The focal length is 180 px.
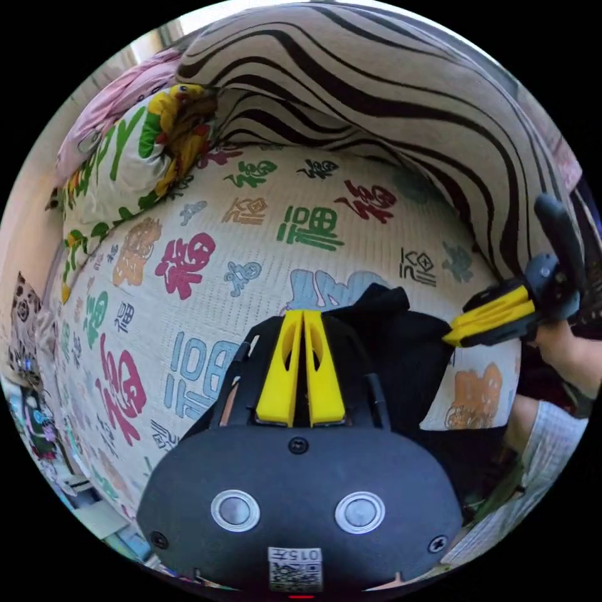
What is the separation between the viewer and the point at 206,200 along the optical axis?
369mm

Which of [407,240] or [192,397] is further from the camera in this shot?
[407,240]

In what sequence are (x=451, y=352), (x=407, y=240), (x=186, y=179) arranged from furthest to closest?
(x=186, y=179) > (x=407, y=240) > (x=451, y=352)

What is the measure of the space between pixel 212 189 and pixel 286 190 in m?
0.215

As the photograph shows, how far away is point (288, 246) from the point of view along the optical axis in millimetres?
322

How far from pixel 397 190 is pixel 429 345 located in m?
0.389

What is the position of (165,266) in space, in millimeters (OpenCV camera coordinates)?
(-313, -92, 323)

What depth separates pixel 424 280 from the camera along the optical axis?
0.298m

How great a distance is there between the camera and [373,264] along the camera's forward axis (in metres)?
0.309

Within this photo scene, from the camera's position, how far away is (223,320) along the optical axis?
287 mm

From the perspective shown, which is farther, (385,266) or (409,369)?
(385,266)

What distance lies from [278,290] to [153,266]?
32.7 cm

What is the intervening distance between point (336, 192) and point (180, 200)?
43.2cm

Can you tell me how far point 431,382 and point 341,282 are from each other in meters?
0.238

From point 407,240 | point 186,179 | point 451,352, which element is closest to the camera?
point 451,352

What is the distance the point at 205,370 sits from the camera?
265 millimetres

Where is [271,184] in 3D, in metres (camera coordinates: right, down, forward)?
(-0.080, -0.302, 0.372)

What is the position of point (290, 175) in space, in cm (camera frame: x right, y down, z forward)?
(-3.3, -33.6, 38.0)

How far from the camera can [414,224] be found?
0.335m

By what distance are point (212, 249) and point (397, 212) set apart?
422 millimetres

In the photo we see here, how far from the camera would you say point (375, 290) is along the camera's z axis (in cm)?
29.0

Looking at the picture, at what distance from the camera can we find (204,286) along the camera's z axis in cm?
30.5

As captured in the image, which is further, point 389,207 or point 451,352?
point 389,207
